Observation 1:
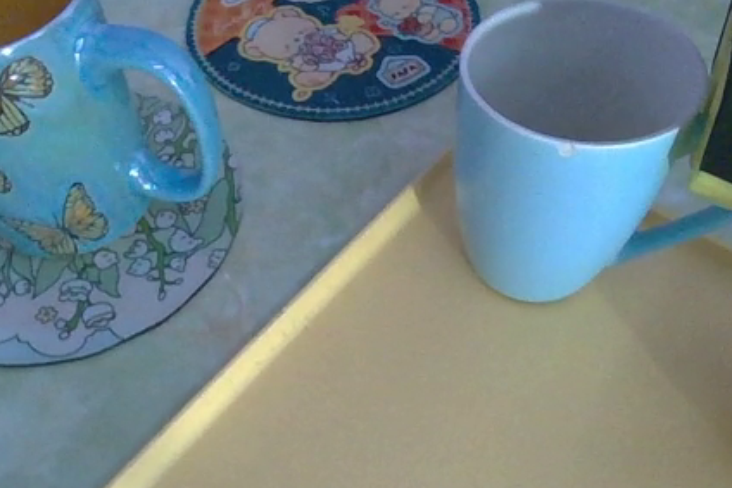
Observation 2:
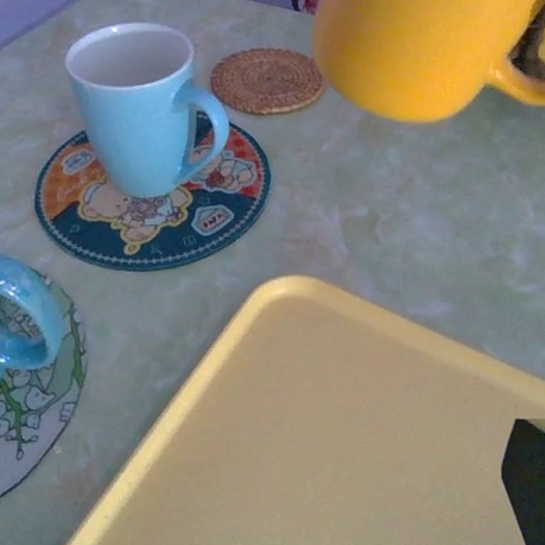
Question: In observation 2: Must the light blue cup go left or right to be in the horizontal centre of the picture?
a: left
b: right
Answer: b

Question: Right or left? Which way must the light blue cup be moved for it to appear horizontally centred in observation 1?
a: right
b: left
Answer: b

